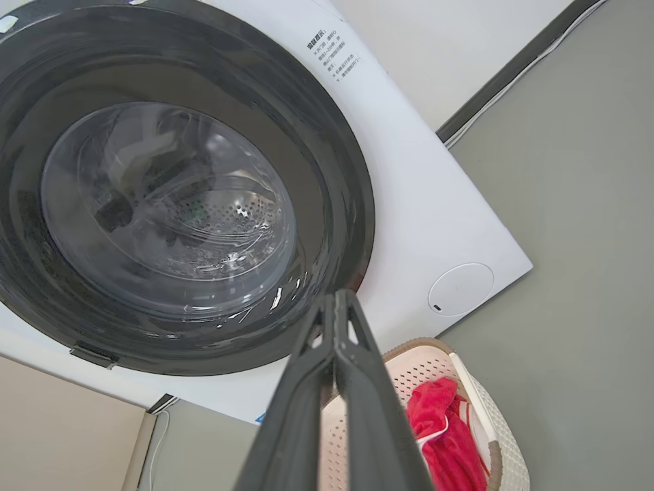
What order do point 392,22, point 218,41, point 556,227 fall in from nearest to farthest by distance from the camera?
point 218,41 → point 556,227 → point 392,22

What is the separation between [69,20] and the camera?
309 millimetres

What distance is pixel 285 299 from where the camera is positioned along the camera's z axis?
51.5 cm

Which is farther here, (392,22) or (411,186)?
(392,22)

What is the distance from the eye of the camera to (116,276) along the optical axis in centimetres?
50.9

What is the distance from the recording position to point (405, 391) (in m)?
0.504

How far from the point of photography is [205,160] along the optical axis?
17.53 inches

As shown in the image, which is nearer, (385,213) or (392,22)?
(385,213)

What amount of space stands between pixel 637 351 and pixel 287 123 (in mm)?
533

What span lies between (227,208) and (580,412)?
22.18 inches

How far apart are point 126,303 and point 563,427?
0.663 meters

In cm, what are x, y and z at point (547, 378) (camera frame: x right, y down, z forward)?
(32.8, 19.8, 47.2)

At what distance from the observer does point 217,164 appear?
1.477ft

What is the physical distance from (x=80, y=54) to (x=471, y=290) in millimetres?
627

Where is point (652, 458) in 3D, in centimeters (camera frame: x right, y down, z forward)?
(37.0, 24.0, 33.6)

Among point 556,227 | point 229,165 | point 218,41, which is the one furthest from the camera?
point 556,227

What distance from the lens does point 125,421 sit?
4.721 ft

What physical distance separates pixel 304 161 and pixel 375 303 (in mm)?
282

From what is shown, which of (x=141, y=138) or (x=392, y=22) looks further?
(x=392, y=22)

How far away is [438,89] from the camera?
36.19 inches

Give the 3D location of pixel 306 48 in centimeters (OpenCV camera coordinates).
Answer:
(-2.2, -20.8, 36.8)

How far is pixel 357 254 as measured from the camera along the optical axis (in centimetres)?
49.0

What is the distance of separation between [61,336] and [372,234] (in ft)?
1.566
